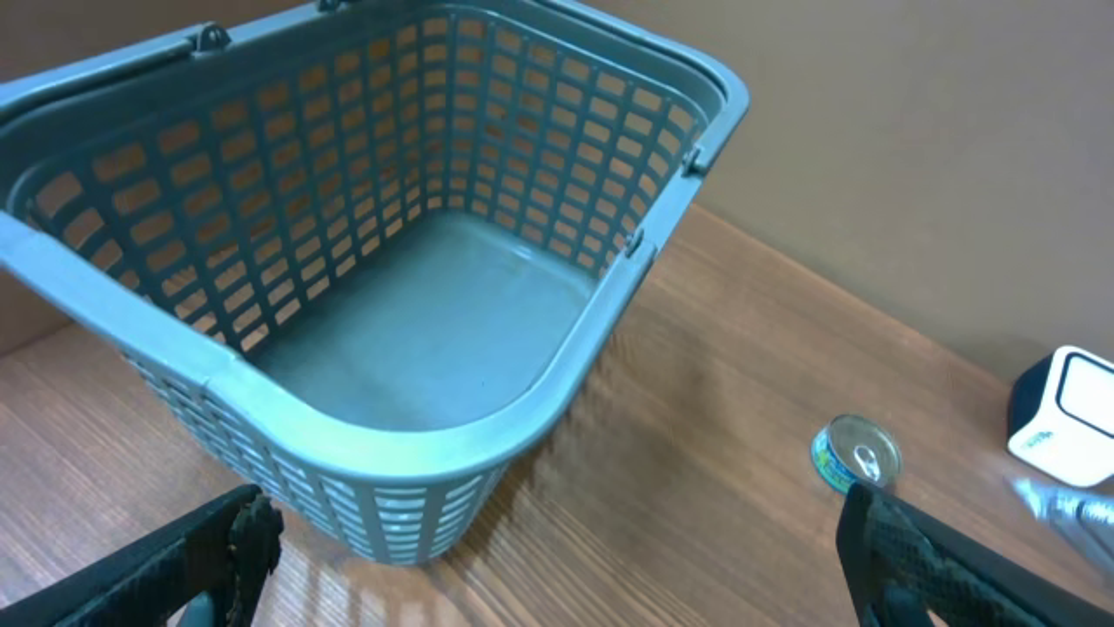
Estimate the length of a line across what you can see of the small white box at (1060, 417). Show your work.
Actual size ≈ 14.0 cm
Edge pixels: (1060, 349), (1060, 479)
Apparent size = 479 - 349 = 130 px
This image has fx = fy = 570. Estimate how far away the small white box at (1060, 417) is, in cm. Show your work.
Distance = focal length · actual size / apparent size = 570 · 14.0 / 130 = 61.4 cm
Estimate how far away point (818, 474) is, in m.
0.549
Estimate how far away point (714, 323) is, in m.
0.662
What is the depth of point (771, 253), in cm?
77.9
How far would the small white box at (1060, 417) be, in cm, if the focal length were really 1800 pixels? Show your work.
Distance = focal length · actual size / apparent size = 1800 · 14.0 / 130 = 193.8 cm
